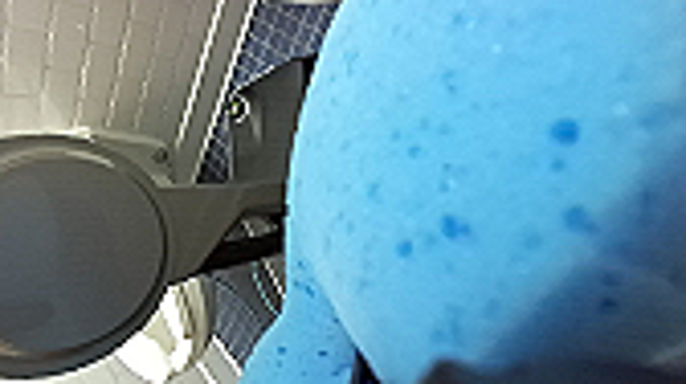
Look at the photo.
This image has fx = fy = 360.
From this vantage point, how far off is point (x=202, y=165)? 1.183 m.
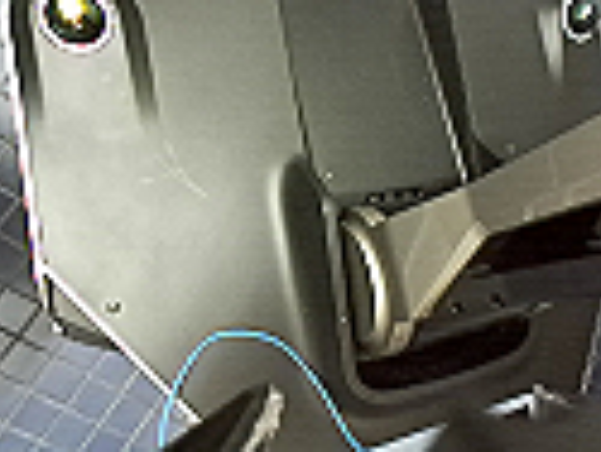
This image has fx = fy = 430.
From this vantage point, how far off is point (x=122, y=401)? 0.635 m.
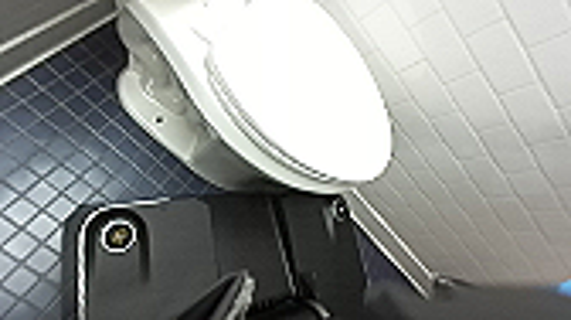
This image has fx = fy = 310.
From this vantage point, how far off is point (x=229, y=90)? 0.520 m.
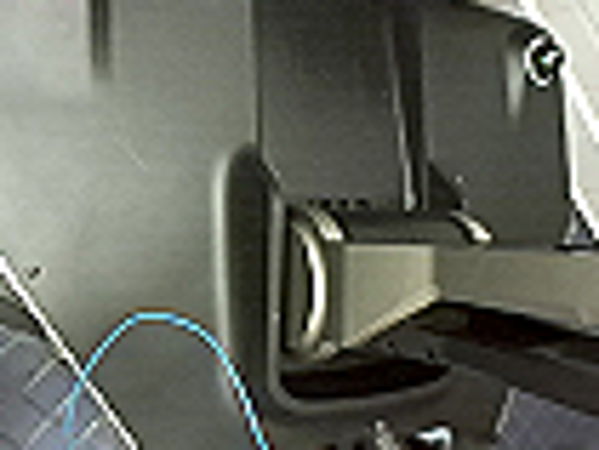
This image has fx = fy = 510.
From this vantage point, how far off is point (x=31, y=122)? 0.376 m.
